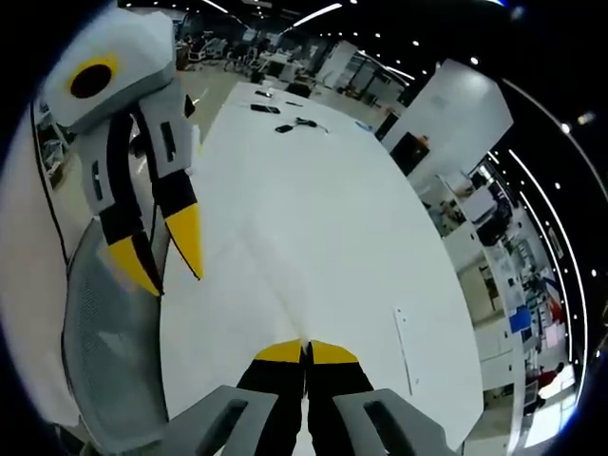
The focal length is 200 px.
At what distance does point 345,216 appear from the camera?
25.44 inches

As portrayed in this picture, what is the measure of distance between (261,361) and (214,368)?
0.965 ft

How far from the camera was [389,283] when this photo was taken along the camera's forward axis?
22.34 inches

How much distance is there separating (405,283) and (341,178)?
0.474 metres

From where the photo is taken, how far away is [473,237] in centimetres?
166.2

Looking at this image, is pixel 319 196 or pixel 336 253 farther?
pixel 319 196

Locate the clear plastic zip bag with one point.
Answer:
(309, 285)

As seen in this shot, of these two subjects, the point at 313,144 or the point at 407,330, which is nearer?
the point at 407,330

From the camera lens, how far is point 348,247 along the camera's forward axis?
57.3cm

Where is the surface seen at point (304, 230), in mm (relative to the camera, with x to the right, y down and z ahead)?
(0, -35, 536)

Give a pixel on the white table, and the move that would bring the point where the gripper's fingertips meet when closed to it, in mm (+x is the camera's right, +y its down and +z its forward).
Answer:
(313,161), offset (26, -383, 631)

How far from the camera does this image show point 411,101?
2400 millimetres

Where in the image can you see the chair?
(104, 351)

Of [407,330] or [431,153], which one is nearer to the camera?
[407,330]

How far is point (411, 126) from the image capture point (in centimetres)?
240.0

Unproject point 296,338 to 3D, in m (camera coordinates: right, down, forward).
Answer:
(-0.015, 0.191, 0.372)

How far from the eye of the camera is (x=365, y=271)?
1.809 feet

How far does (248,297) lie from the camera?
1.239 feet

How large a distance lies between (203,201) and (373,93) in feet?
21.745

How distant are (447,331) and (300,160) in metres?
0.887
